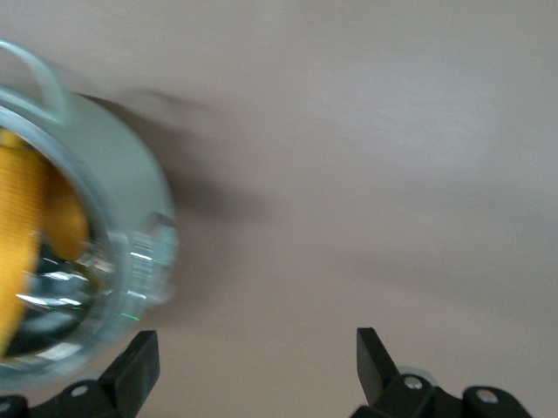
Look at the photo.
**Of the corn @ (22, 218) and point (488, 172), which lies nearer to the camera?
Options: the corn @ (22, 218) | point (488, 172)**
the corn @ (22, 218)

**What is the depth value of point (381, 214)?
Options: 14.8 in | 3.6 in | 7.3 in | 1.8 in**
14.8 in

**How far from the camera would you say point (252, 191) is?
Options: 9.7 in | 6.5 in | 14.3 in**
14.3 in

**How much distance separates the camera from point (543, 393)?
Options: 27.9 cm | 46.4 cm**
46.4 cm

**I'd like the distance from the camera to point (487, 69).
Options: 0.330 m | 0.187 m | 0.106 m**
0.330 m

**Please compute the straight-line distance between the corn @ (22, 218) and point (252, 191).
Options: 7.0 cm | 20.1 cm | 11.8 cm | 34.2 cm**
20.1 cm

